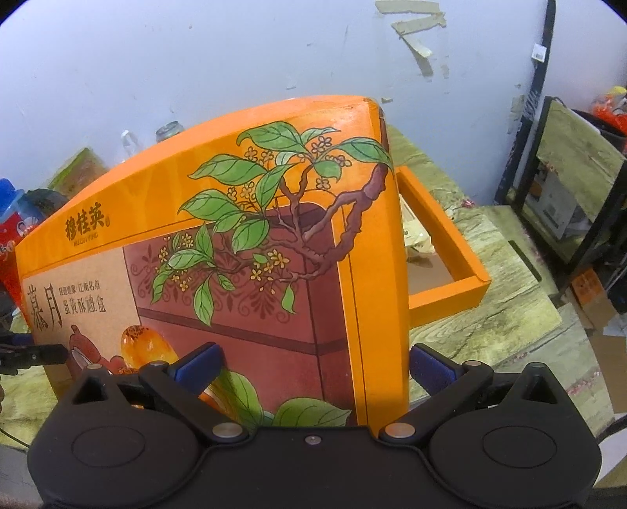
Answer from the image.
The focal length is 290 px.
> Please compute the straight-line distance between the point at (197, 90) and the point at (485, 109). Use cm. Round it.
77 cm
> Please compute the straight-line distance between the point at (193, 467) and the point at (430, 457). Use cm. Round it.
5 cm
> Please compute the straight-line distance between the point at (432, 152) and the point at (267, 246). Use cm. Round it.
81 cm
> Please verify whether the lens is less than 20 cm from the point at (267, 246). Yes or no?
yes
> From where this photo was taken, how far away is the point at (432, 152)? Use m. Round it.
0.75 m
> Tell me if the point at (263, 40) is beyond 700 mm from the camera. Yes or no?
no
